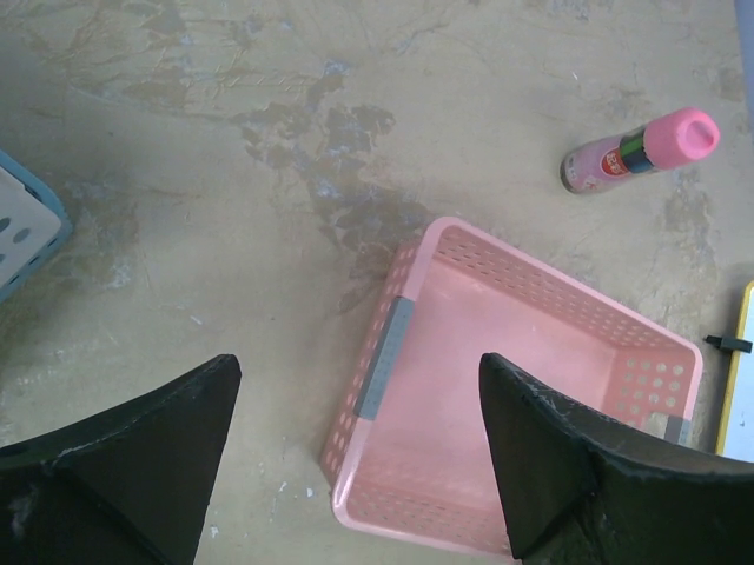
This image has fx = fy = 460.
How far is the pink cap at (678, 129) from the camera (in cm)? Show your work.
Real size ~ 3.9 cm
Edge pixels: (673, 113), (689, 161)
Size in pixels = sqrt((689 - 673)**2 + (161 - 113)**2) = 51 px
Depth = focal length * real size / size in pixels = 460 * 3.9 / 51 = 35.2 cm
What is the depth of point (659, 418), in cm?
41.7
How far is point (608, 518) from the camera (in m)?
0.07
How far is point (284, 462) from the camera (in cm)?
34.6
